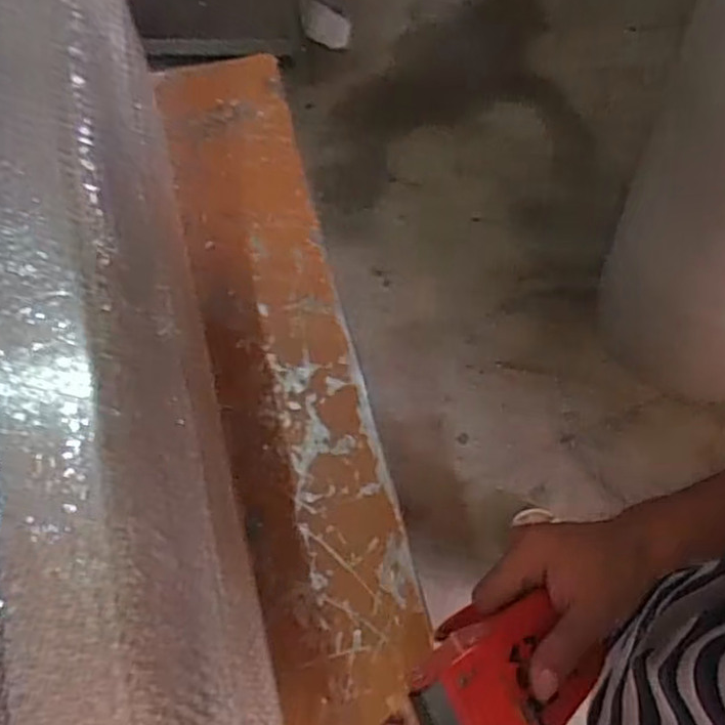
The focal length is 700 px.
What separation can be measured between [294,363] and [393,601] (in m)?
0.294

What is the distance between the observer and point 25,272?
0.525 meters

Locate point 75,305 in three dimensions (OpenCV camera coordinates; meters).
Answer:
(-0.184, -0.035, 0.511)

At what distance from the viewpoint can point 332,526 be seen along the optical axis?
71.0cm

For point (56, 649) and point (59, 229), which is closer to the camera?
point (56, 649)

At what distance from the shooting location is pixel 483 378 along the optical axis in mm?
1684

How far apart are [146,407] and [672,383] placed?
128.7 cm

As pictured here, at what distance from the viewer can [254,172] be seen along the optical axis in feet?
3.186

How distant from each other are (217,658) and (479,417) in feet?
4.095

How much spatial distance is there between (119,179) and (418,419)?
1.112 metres

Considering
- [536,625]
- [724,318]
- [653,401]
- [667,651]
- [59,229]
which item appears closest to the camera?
[536,625]

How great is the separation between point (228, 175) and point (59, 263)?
0.476 m

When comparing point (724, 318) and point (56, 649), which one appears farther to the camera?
point (724, 318)

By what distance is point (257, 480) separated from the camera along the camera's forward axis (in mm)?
741

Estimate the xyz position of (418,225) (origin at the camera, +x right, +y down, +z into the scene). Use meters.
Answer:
(0.169, -0.354, 1.880)

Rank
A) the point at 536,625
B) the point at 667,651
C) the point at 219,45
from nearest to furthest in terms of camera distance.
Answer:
the point at 536,625 → the point at 667,651 → the point at 219,45

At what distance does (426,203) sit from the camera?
72.20 inches

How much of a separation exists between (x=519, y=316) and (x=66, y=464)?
1.435 meters

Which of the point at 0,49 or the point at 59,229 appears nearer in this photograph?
the point at 59,229

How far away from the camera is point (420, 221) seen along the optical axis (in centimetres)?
184.6

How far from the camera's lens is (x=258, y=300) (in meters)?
0.858

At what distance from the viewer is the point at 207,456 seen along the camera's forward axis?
22.04 inches

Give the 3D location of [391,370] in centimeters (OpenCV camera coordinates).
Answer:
(8.9, 2.6, 171.2)
